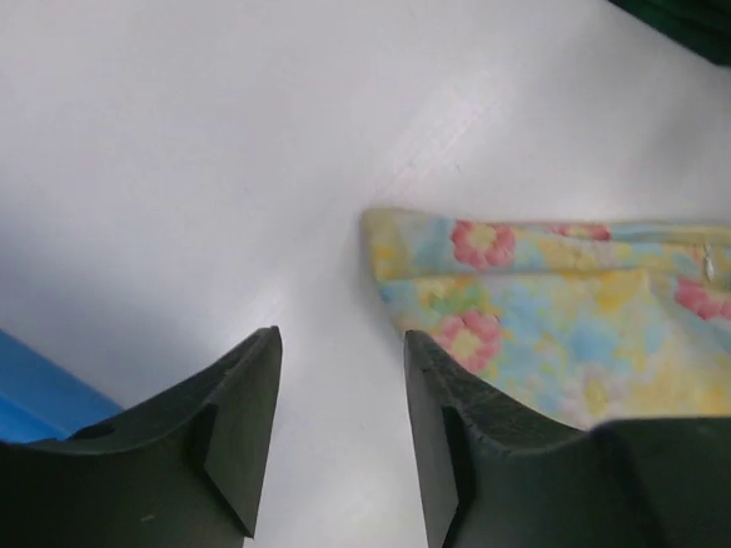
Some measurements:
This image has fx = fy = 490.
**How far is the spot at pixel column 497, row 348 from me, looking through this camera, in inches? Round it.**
14in

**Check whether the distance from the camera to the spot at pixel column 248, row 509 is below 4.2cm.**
No

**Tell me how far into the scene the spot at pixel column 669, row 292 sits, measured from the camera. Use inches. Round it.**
14in

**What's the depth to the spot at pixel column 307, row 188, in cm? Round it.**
34cm

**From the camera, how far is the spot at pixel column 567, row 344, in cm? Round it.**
35cm

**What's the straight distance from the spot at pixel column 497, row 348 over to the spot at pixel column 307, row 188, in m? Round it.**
0.17m

